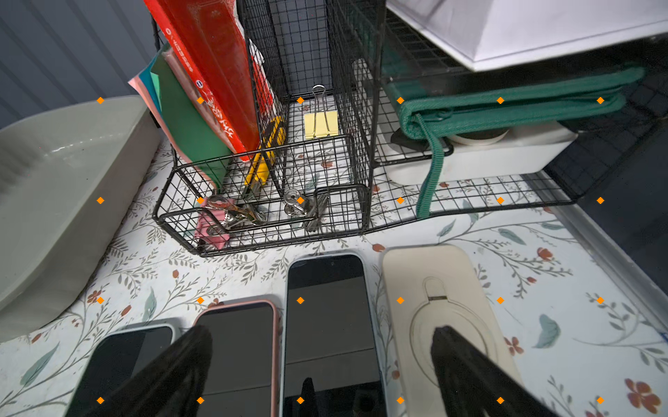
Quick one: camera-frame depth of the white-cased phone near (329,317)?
Roughly 19.5 centimetres.

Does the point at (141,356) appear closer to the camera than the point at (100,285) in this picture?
Yes.

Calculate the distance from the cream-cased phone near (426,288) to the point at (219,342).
Roughly 17.9 centimetres.

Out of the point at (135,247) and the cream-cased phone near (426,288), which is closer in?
The cream-cased phone near (426,288).

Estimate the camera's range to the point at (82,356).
Roughly 20.4 centimetres.

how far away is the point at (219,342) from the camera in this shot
Roughly 19.2 centimetres.

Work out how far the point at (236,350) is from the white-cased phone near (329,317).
Roughly 7.8 centimetres.

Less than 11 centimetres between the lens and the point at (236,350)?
No.

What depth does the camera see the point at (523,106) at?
Roughly 17.7 centimetres.

